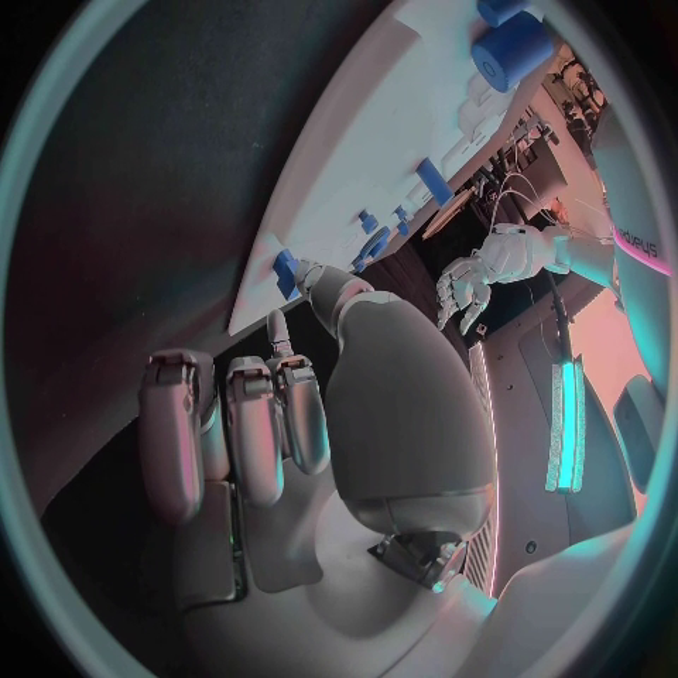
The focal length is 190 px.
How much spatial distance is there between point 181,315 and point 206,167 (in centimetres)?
8.7

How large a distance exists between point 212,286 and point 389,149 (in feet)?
0.44

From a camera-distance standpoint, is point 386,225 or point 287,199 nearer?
point 287,199

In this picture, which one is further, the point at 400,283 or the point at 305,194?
the point at 400,283

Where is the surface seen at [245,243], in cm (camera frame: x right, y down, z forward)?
(-5.7, -4.9, 10.8)

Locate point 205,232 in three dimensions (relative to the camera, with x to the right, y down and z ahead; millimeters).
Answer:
(-64, -42, 76)

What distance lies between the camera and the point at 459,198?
3.806ft

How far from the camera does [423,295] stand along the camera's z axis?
177.8 cm

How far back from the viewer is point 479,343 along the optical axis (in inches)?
92.46

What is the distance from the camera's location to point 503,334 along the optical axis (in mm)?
1985

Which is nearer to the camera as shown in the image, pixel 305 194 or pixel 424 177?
pixel 305 194

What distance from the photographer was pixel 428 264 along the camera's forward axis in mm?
2396

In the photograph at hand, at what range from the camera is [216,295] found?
12.5 cm

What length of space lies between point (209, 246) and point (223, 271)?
0.03 metres

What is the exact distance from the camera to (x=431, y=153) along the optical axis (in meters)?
0.14

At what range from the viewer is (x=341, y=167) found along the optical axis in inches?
3.21

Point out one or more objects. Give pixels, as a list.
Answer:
- blue peg (288, 270)

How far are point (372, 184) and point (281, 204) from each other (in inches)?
2.76
